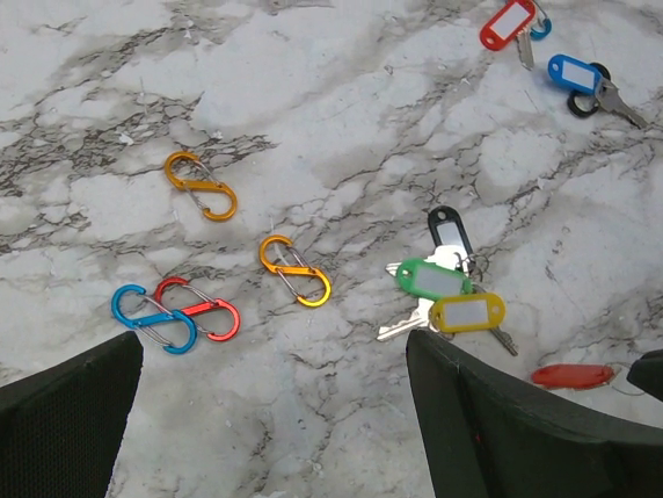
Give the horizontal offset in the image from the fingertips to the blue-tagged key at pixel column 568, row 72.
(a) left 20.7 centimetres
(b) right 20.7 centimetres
(b) right 20.7 centimetres
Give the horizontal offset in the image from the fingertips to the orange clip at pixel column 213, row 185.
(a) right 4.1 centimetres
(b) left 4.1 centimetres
(b) left 4.1 centimetres
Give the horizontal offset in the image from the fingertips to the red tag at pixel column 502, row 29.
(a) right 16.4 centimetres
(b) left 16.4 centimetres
(a) right 16.4 centimetres
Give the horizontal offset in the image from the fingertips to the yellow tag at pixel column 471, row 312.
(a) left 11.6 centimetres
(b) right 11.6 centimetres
(b) right 11.6 centimetres
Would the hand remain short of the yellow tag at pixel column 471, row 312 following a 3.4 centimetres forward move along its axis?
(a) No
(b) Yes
(b) Yes
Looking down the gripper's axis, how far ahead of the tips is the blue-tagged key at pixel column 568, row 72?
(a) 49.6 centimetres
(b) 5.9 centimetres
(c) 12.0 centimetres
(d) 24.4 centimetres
(d) 24.4 centimetres
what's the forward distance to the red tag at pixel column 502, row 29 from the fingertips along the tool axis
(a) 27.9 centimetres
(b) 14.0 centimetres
(a) 27.9 centimetres
